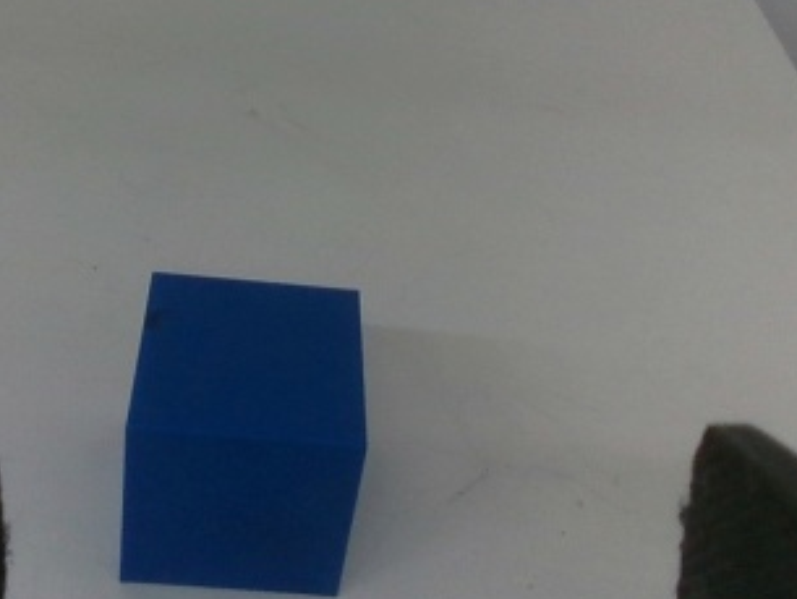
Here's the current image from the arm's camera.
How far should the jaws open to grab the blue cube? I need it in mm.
48mm
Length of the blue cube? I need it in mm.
68mm
